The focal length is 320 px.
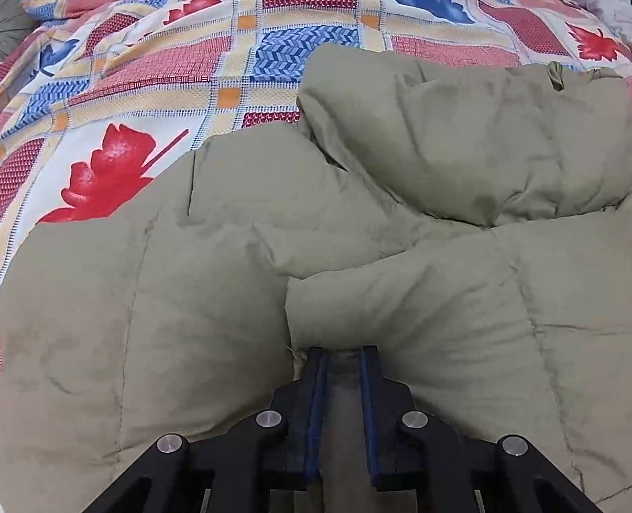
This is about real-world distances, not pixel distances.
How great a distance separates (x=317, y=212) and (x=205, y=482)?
0.107 meters

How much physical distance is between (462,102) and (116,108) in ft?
0.866

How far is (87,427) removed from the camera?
0.084 metres

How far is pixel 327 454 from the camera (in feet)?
0.290

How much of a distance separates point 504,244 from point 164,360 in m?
0.137

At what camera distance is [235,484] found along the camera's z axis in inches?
2.12

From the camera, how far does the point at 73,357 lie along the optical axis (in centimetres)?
9.4

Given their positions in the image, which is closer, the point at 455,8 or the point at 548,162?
the point at 548,162

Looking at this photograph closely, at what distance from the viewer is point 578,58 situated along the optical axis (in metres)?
0.265

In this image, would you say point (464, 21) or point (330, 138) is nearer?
point (330, 138)

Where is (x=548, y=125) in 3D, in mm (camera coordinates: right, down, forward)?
(129, -78, 138)

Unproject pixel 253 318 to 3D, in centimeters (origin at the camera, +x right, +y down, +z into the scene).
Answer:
(-2.3, 2.3, 11.7)

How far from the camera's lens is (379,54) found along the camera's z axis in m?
0.169

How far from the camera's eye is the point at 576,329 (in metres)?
0.091

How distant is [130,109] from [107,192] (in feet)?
0.268

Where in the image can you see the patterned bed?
[79, 89]

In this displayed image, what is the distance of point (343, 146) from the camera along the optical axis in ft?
0.512

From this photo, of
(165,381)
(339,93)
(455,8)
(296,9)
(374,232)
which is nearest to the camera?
(165,381)
